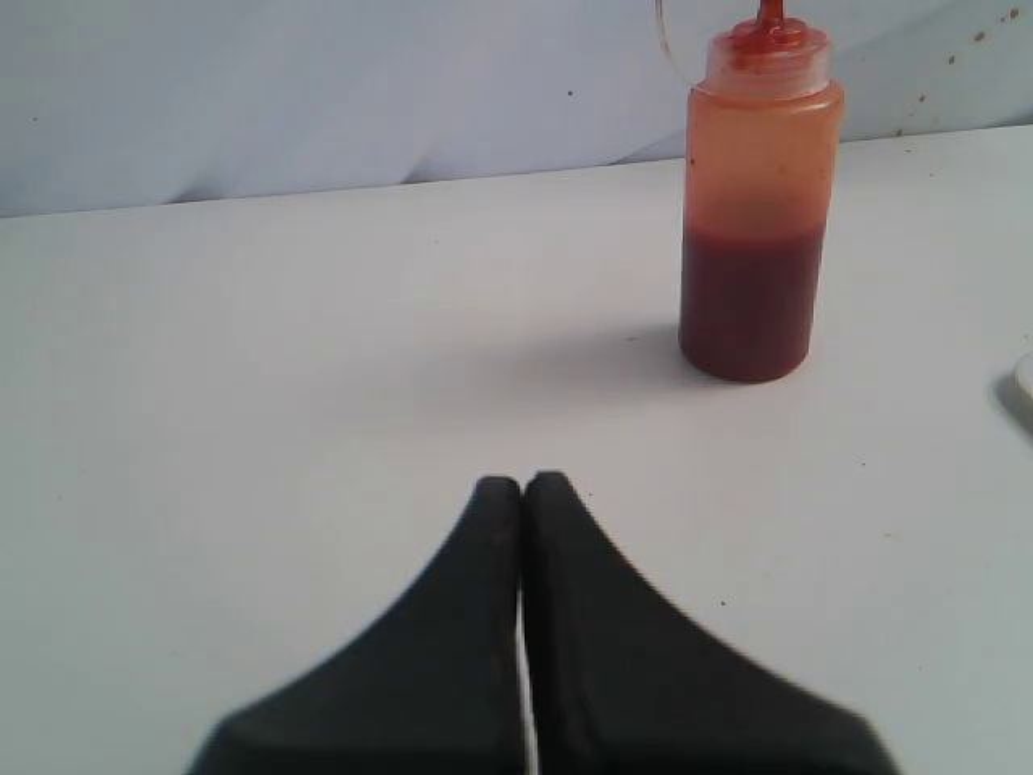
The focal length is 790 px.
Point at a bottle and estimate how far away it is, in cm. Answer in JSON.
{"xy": [761, 209], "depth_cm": 37.6}
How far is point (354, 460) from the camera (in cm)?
40.6
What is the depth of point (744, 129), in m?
0.357
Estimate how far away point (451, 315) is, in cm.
51.6
